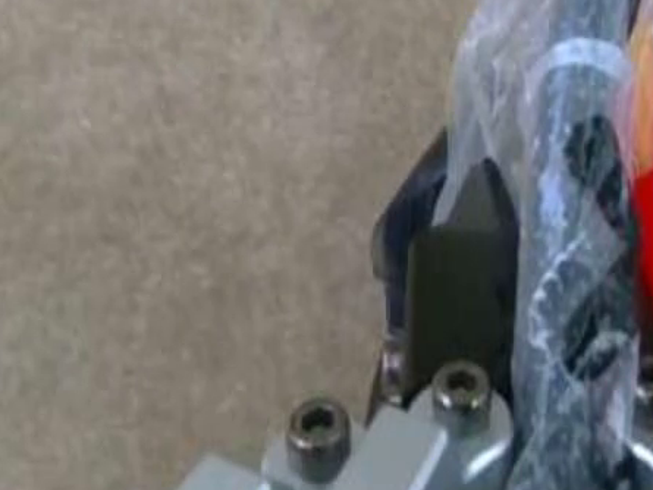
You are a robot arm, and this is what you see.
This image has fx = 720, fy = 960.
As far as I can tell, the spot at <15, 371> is four hundred forty-three millimetres from the camera.
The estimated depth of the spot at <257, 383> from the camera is four hundred fifty-four millimetres.
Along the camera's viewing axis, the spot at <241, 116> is four hundred ninety-six millimetres out.
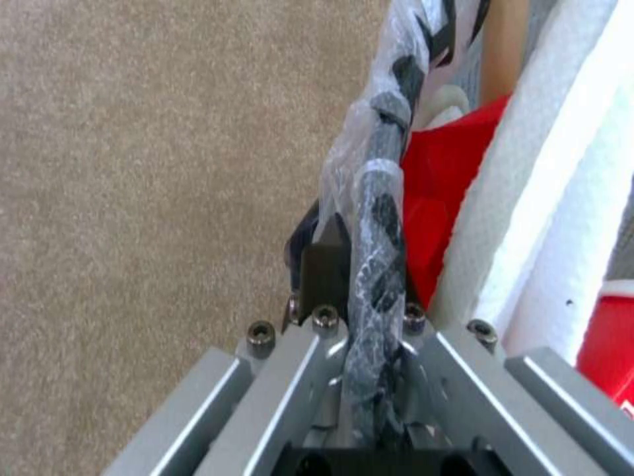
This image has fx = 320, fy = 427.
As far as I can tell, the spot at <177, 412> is seventy-two millimetres from the camera.
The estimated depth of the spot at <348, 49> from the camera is five hundred twelve millimetres.
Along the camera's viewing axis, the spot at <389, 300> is one hundred two millimetres out.
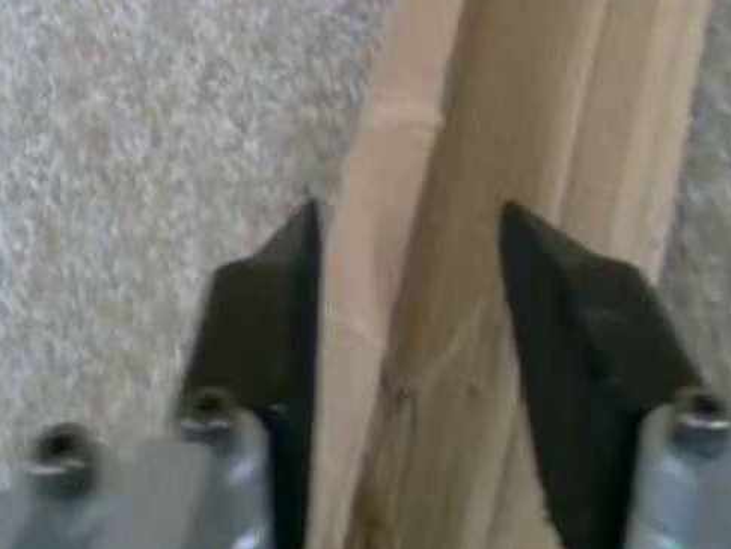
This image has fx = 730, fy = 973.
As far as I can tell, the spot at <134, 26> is two hundred seventy-four millimetres from the camera.
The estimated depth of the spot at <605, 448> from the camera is eighty-eight millimetres.
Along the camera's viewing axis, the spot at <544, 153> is one hundred ninety-two millimetres out.
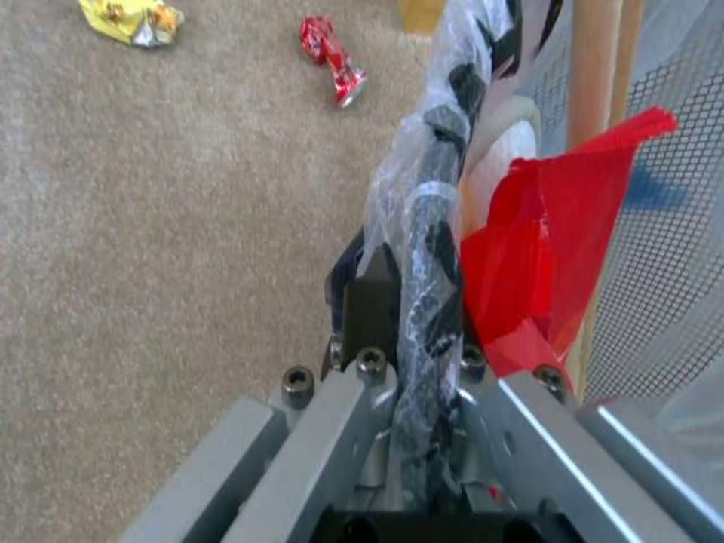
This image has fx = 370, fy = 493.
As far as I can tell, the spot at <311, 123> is five hundred nineteen millimetres from the camera.
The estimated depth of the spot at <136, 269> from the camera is four hundred millimetres.
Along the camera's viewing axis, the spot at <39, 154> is four hundred one millimetres out.
